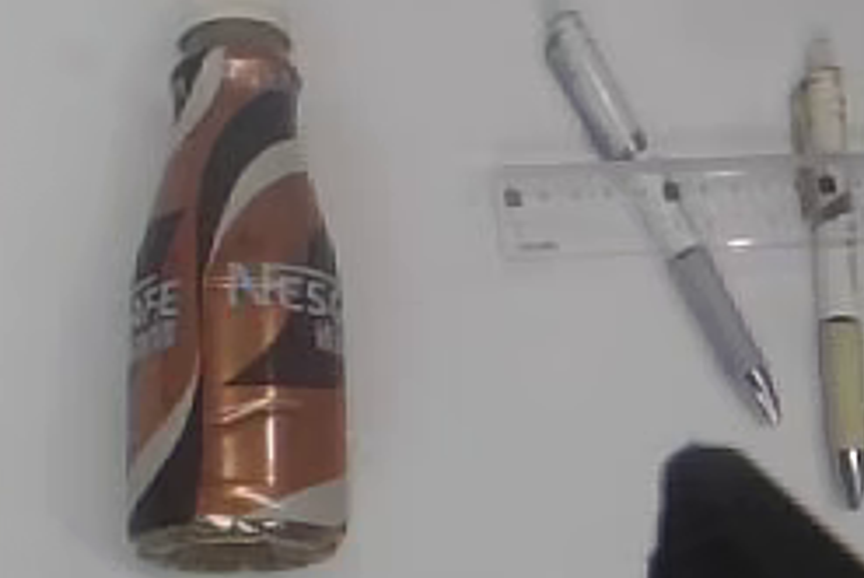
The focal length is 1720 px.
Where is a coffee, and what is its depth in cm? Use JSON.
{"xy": [239, 303], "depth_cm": 43.7}
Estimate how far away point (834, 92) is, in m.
0.542
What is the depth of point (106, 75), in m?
0.515
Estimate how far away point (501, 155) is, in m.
0.524
